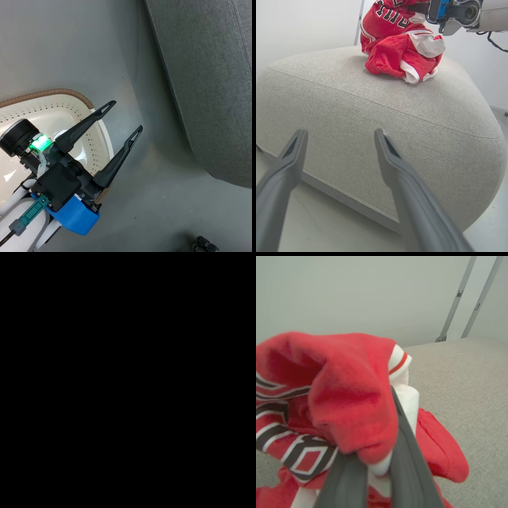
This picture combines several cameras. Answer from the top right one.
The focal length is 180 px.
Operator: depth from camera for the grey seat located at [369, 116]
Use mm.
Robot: 317 mm
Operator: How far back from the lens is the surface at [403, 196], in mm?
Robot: 66 mm
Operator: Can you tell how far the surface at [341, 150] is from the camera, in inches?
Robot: 13.6 in
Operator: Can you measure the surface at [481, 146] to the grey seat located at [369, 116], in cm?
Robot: 18.3 cm
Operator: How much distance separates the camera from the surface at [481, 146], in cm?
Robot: 30.7 cm
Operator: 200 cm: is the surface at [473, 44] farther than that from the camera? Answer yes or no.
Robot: No
